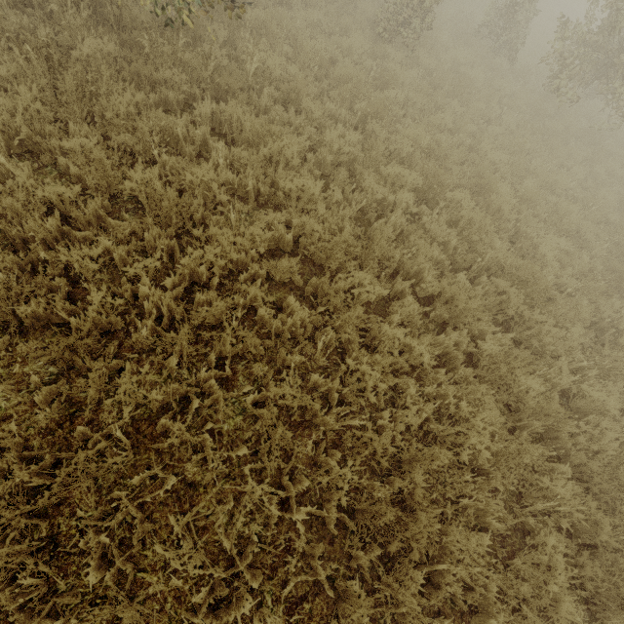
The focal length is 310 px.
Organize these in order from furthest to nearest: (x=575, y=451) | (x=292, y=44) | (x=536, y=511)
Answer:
1. (x=292, y=44)
2. (x=575, y=451)
3. (x=536, y=511)

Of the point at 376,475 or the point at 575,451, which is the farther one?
the point at 575,451

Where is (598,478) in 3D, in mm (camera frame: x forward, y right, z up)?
(3859, 3540, -2056)

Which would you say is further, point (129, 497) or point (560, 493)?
point (560, 493)

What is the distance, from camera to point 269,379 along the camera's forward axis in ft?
11.0

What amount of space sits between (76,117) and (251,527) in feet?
18.3

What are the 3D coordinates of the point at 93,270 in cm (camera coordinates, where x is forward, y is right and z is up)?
(347, -244, 46)

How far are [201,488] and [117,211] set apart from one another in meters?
3.50

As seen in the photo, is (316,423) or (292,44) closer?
(316,423)

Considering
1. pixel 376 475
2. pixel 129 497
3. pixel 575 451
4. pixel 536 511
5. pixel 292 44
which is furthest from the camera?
pixel 292 44

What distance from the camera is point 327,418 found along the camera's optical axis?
3201mm

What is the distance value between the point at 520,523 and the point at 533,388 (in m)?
1.66

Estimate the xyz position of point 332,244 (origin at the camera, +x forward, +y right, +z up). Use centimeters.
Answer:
(428, 29, 93)

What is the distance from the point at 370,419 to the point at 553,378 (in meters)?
3.19

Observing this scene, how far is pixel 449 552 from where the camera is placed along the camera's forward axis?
10.0ft

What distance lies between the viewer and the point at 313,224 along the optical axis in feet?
14.4

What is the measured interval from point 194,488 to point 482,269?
5585 millimetres

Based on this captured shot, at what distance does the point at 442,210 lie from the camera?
628 cm

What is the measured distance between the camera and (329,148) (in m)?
5.65

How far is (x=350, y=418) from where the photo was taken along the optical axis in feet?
12.0

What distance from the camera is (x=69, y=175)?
408 centimetres

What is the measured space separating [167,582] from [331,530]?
4.76 ft

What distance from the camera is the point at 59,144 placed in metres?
4.04
